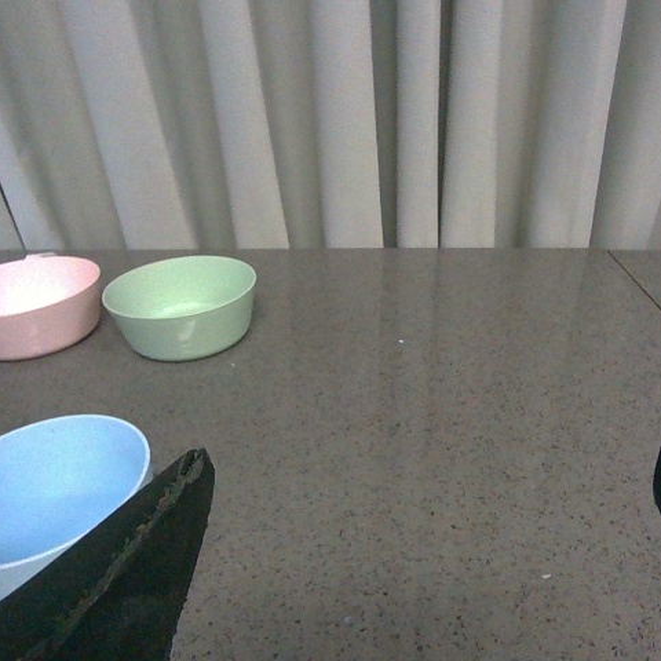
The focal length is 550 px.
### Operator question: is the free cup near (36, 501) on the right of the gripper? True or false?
False.

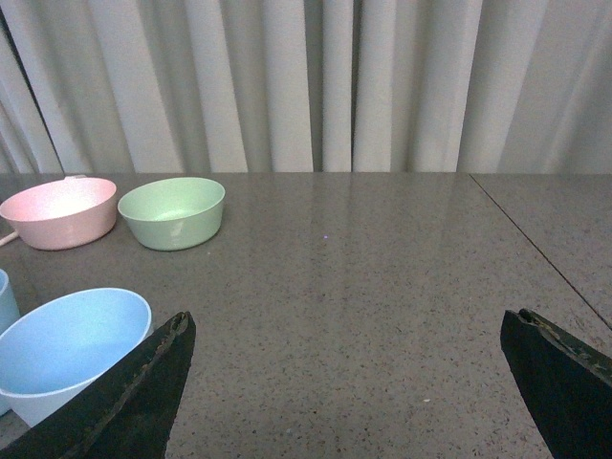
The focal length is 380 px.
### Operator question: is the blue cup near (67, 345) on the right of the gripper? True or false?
False.

